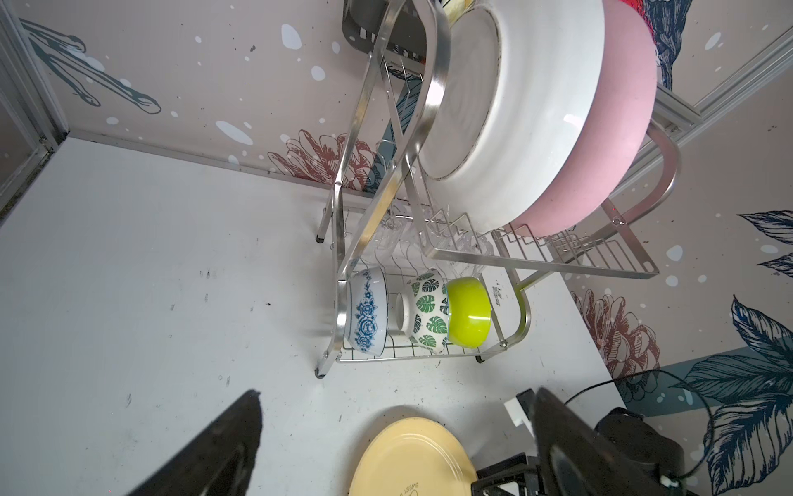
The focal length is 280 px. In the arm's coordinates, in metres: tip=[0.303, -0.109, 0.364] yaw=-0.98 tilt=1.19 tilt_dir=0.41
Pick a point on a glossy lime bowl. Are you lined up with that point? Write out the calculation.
Glossy lime bowl: pixel (469, 300)
Spot straight below the gripper: (276, 463)
Error right in the image: about 0.223 m
Error up in the image: about 0.185 m
Image right, in the arm's axes = (cos(yaw), sin(yaw)) = (cos(-0.98), sin(-0.98)) = (0.557, -0.830)
Image up, in the arm's axes = (-sin(yaw), cos(yaw)) = (0.830, 0.557)
Move = error right * image right + error up * image up = 0.223 * (0.557, -0.830) + 0.185 * (0.830, 0.557) = (0.278, -0.082) m
Goal = tip + move = (0.303, -0.109) + (0.278, -0.082) = (0.581, -0.191) m
Distance to move = sqrt(0.278^2 + (-0.082)^2) = 0.290 m
Lined up (within 0.02 m)? 0.290 >= 0.02, so no
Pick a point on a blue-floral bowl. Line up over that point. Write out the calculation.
Blue-floral bowl: pixel (364, 335)
Spot straight below the gripper: (276, 463)
Error right in the image: about 0.064 m
Error up in the image: about 0.116 m
Image right, in the arm's axes = (cos(yaw), sin(yaw)) = (cos(-0.98), sin(-0.98)) = (0.557, -0.830)
Image up, in the arm's axes = (-sin(yaw), cos(yaw)) = (0.830, 0.557)
Move = error right * image right + error up * image up = 0.064 * (0.557, -0.830) + 0.116 * (0.830, 0.557) = (0.132, 0.011) m
Goal = tip + move = (0.303, -0.109) + (0.132, 0.011) = (0.435, -0.098) m
Distance to move = sqrt(0.132^2 + 0.011^2) = 0.132 m
Lined up already (within 0.02 m)? 0.132 >= 0.02, so no
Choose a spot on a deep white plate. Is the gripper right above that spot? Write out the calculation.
Deep white plate: pixel (527, 48)
Spot straight below the gripper: (276, 463)
Error right in the image: about 0.060 m
Error up in the image: about 0.174 m
Image right, in the arm's axes = (cos(yaw), sin(yaw)) = (cos(-0.98), sin(-0.98)) = (0.557, -0.830)
Image up, in the arm's axes = (-sin(yaw), cos(yaw)) = (0.830, 0.557)
Move = error right * image right + error up * image up = 0.060 * (0.557, -0.830) + 0.174 * (0.830, 0.557) = (0.178, 0.047) m
Goal = tip + move = (0.303, -0.109) + (0.178, 0.047) = (0.481, -0.062) m
Distance to move = sqrt(0.178^2 + 0.047^2) = 0.184 m
Lined up (within 0.02 m)? 0.184 >= 0.02, so no
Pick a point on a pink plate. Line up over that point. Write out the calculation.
Pink plate: pixel (601, 157)
Spot straight below the gripper: (276, 463)
Error right in the image: about 0.144 m
Error up in the image: about 0.149 m
Image right, in the arm's axes = (cos(yaw), sin(yaw)) = (cos(-0.98), sin(-0.98)) = (0.557, -0.830)
Image up, in the arm's axes = (-sin(yaw), cos(yaw)) = (0.830, 0.557)
Move = error right * image right + error up * image up = 0.144 * (0.557, -0.830) + 0.149 * (0.830, 0.557) = (0.204, -0.037) m
Goal = tip + move = (0.303, -0.109) + (0.204, -0.037) = (0.507, -0.146) m
Distance to move = sqrt(0.204^2 + (-0.037)^2) = 0.207 m
Lined up already (within 0.02 m)? 0.207 >= 0.02, so no
